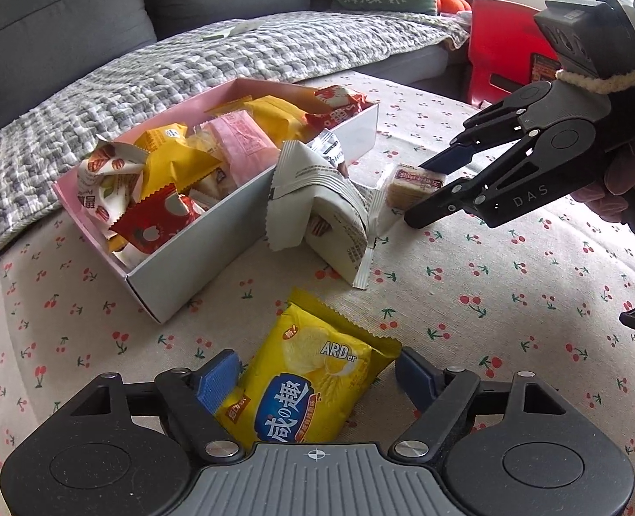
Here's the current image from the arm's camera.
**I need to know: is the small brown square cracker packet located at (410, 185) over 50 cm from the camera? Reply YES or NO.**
NO

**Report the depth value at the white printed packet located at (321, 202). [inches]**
6.6 in, roughly.

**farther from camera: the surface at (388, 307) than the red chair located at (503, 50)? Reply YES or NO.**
NO

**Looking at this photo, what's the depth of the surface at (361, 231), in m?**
The surface at (361, 231) sits about 0.182 m away.

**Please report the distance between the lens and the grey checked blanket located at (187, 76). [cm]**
35.1 cm.

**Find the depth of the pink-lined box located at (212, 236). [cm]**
Around 18.3 cm.

